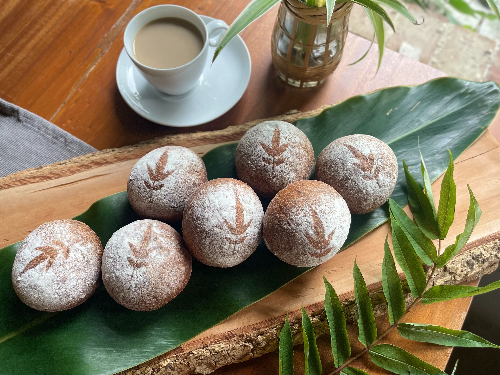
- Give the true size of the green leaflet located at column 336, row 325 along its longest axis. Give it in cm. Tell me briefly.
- around 8.0 cm
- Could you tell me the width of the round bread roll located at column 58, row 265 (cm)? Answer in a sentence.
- I'd put it at 8.7 cm.
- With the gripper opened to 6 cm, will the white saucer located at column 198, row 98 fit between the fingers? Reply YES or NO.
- NO
